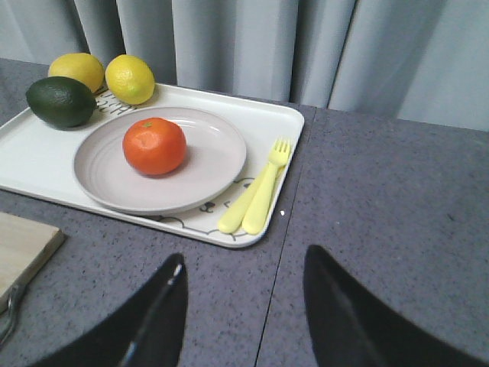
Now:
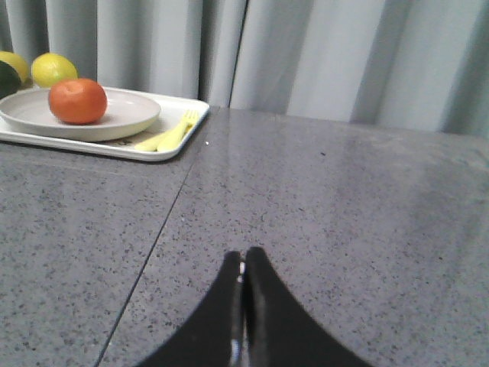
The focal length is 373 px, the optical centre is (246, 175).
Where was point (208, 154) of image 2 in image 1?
[302, 222]
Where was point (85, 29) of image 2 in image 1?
[161, 20]
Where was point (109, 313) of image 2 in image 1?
out of view
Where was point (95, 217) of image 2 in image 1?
out of view
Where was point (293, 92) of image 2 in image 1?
[412, 93]
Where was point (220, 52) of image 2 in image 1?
[319, 48]
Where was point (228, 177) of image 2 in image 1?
hidden
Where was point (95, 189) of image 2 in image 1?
hidden
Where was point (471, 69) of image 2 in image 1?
out of view
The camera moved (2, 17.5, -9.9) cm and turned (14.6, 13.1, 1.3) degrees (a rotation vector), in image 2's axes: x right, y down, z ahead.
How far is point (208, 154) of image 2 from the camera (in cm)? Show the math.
Same point in image 1: (302, 222)
Lens distortion: small
Without the rotation = (302, 222) rotated by (-14.6, -13.1, -1.3) degrees = (219, 323)
Disparity in y = 323 − 154 = 169 px
Pixels from centre = 323 − 175 = 148 px
Depth = (focal length × move down − pixels from centre × move ahead) ÷ disparity = (373 × 17.5 − 148 × (-9.9)) ÷ 169 = (6527.5 − (-1465.2)) ÷ 169 = 7992.7 ÷ 169 = 47.3 cm
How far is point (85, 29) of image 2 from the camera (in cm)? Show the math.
Same point in image 1: (161, 20)
Lens distortion: small
Without the rotation = (161, 20) rotated by (-14.6, -13.1, -1.3) degrees = (72, 118)
Disparity in y = 118 − 29 = 89 px
Pixels from centre = 118 − 175 = -57 px
Depth = (focal length × move down − pixels from centre × move ahead) ÷ disparity = (373 × 17.5 − (-57) × (-9.9)) ÷ 89 = (6527.5 − 564.3) ÷ 89 = 5963.2 ÷ 89 = 67.0 cm
